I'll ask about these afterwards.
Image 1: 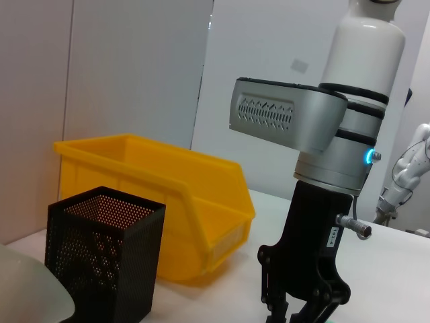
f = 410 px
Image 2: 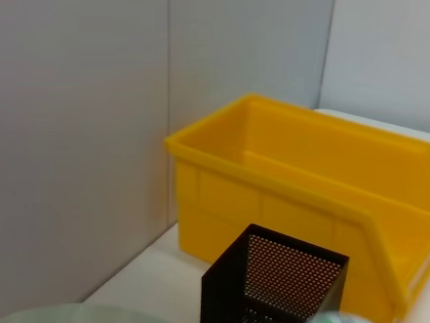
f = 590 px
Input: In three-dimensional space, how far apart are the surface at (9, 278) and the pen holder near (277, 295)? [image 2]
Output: 0.187 m
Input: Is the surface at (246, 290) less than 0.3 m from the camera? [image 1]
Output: No
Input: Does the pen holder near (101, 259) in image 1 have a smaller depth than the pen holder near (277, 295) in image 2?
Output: Yes
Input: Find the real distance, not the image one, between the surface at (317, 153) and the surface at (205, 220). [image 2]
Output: 0.129 m
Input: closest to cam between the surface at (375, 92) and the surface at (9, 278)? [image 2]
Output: The surface at (9, 278)
